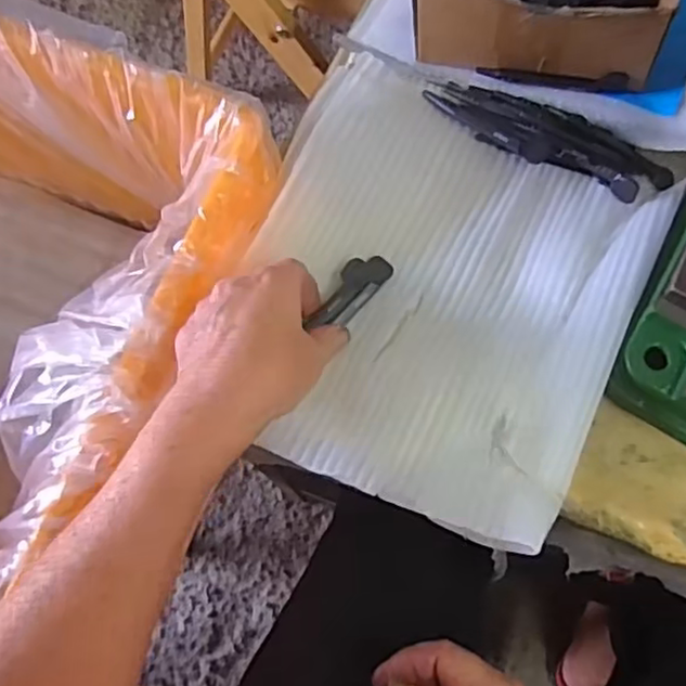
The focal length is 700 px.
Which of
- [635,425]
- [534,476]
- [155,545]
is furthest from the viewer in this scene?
[635,425]

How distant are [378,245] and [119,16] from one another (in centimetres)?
96.9

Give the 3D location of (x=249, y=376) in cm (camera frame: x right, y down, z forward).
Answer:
(-4.1, 1.5, 32.4)

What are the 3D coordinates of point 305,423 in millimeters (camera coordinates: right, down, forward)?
(-19, 44, 391)

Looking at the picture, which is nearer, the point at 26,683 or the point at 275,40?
the point at 26,683

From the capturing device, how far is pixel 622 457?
382 mm

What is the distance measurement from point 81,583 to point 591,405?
254 mm

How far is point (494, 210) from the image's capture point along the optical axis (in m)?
0.43

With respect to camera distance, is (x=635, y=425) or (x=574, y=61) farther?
(x=574, y=61)

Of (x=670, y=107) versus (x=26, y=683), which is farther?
(x=670, y=107)

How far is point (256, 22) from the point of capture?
2.765 ft

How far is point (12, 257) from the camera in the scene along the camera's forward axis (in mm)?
610

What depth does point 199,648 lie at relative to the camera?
2.814 feet

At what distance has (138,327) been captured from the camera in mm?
388

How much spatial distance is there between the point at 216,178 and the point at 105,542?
217 millimetres

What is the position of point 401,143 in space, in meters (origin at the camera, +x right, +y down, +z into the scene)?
(0.040, -0.130, 0.448)

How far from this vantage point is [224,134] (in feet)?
1.40

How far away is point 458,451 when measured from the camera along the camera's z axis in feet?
1.21

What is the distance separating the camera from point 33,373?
407 millimetres

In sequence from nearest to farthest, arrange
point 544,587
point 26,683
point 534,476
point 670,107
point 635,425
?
point 26,683 → point 534,476 → point 635,425 → point 670,107 → point 544,587

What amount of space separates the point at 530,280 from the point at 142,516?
25.0cm

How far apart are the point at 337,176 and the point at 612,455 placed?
23.1 centimetres

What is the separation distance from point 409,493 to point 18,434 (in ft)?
0.73
